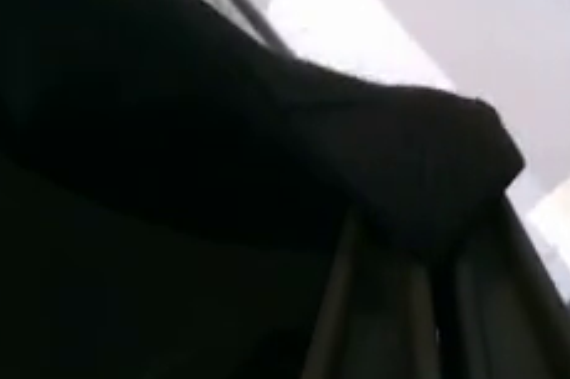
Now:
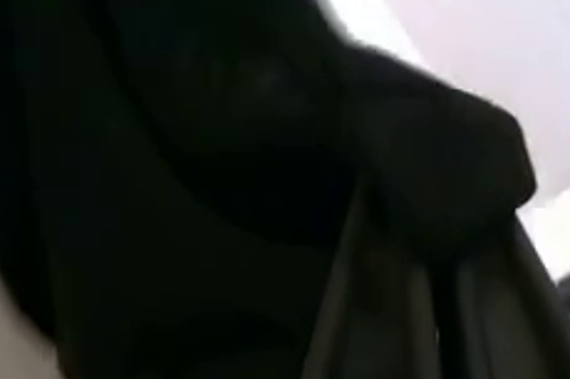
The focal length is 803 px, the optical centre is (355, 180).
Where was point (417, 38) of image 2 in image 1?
[398, 65]
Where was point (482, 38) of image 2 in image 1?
[464, 58]
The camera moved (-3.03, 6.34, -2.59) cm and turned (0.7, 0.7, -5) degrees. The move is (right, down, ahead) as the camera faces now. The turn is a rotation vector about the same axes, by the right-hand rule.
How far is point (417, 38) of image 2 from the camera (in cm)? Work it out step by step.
In image 1: (398, 65)
Lens distortion: small
Corrected for the turn = (398, 65) rotated by (-0.7, -0.7, 5) degrees = (398, 79)
Disparity in y = 79 − 38 = 41 px
Pixels from centre = 79 − 180 = -101 px
Depth = (focal length × move down − pixels from centre × move ahead) / disparity = (803 × 6.34 − (-101) × (-2.59)) / 41 = (5091.02 − 261.59) / 41 = 4829.43 / 41 = 117.8 cm
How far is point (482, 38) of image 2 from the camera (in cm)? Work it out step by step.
In image 1: (464, 58)
Lens distortion: small
Corrected for the turn = (464, 58) rotated by (-0.7, -0.7, 5) degrees = (464, 78)
Disparity in y = 78 − 38 = 40 px
Pixels from centre = 78 − 180 = -102 px
Depth = (focal length × move down − pixels from centre × move ahead) / disparity = (803 × 6.34 − (-102) × (-2.59)) / 40 = (5091.02 − 264.18) / 40 = 4826.84 / 40 = 120.7 cm
